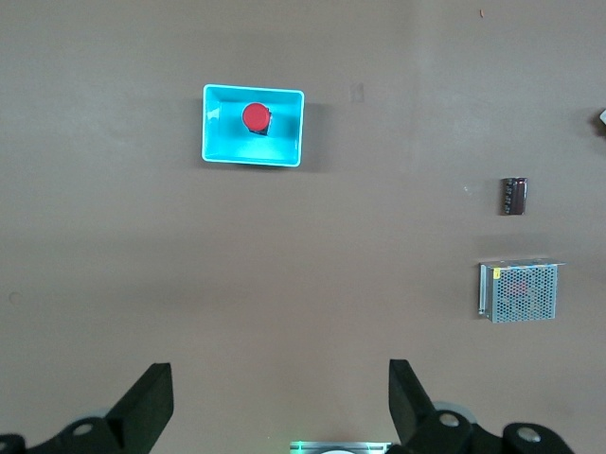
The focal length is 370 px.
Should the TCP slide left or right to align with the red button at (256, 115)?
left

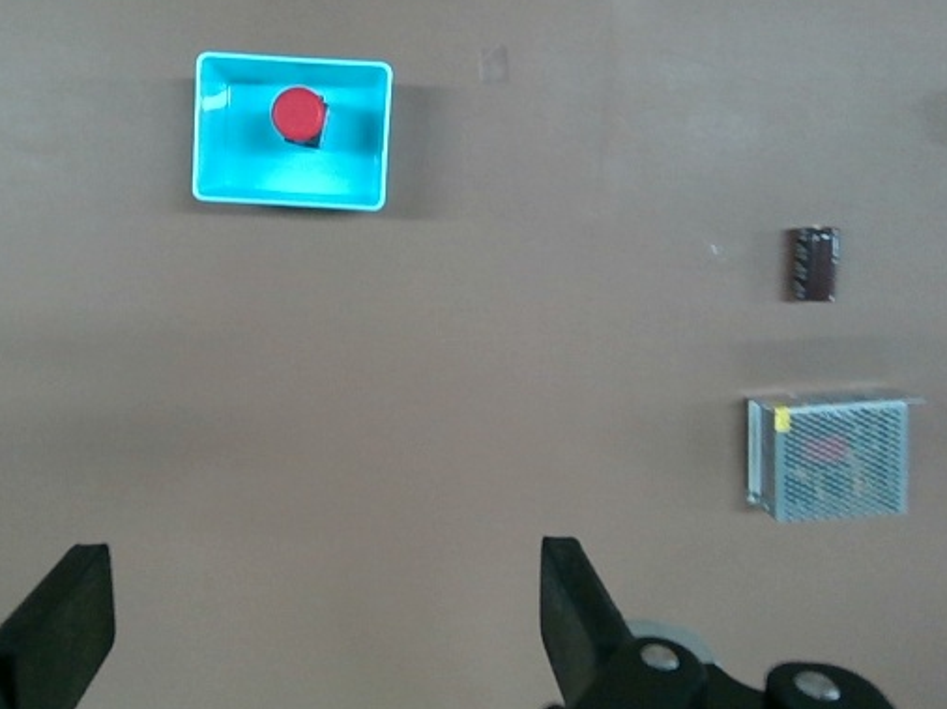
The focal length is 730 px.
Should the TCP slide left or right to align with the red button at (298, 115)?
left

